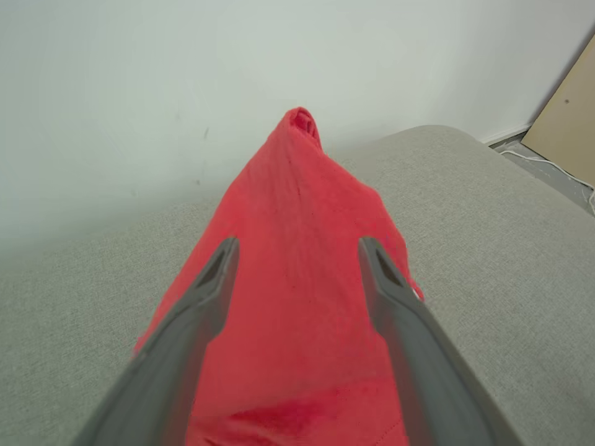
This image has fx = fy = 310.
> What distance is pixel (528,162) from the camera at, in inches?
Close to 45.2 inches.
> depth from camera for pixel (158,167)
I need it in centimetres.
43.9 centimetres or so.
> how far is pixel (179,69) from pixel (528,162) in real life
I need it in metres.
Close to 1.305 metres.
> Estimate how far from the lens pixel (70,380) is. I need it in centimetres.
Pixel (70,380) sits about 20.3 centimetres away.
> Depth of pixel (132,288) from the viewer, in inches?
Maybe 10.2 inches.
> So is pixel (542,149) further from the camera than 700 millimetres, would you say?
yep
